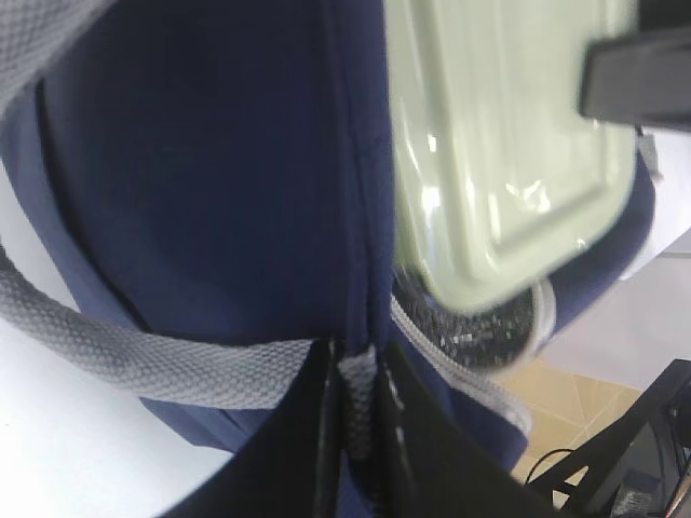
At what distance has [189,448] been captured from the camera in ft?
0.99

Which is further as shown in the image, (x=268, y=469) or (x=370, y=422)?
(x=370, y=422)

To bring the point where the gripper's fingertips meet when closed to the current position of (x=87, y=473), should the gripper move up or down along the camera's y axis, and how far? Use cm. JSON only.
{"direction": "down", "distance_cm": 8.3}

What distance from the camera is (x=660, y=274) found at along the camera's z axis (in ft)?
3.80

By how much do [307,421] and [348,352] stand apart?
24 mm

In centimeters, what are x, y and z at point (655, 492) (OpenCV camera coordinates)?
(32.5, 26.4, 56.1)

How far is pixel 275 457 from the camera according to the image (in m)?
0.07

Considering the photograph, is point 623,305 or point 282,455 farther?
point 623,305

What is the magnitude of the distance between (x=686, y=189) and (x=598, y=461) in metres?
0.31

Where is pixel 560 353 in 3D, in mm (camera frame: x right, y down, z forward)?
(579, 303, 1439)

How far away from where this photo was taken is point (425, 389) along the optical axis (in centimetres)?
9.4

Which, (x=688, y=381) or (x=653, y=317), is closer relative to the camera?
(x=688, y=381)

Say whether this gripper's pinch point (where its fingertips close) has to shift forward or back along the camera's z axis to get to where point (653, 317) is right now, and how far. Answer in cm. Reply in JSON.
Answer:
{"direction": "forward", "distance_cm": 108.7}

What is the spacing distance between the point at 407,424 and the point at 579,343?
145.0 centimetres

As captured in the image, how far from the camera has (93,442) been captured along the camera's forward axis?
274 millimetres

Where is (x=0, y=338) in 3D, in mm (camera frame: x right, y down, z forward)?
(-161, 46, 251)

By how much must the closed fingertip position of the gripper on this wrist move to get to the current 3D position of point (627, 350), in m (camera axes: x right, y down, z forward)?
(0.675, 0.227, 1.168)

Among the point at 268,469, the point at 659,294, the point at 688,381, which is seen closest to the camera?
the point at 268,469

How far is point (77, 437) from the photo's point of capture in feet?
0.88

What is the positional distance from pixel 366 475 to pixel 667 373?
23.82 inches

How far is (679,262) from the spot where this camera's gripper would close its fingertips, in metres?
1.22

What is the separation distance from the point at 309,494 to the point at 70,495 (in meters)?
0.26

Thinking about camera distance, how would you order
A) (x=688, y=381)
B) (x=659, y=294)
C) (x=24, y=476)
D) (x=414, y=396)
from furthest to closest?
(x=659, y=294) > (x=688, y=381) > (x=24, y=476) > (x=414, y=396)

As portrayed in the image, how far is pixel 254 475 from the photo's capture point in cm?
6.9

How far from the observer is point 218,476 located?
0.07 meters

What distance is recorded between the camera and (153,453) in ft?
0.95

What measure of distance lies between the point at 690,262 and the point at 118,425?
1164mm
